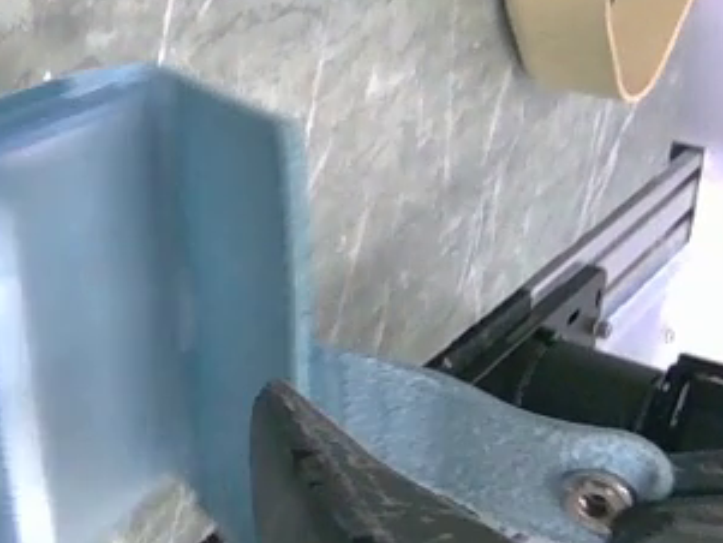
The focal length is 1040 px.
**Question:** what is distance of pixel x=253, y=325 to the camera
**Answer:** Approx. 19.6 cm.

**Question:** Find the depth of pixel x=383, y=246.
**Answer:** Approx. 39.1 cm.

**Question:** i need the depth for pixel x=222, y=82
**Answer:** Approx. 28.3 cm.

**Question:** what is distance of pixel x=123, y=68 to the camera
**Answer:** Approx. 24.2 cm.

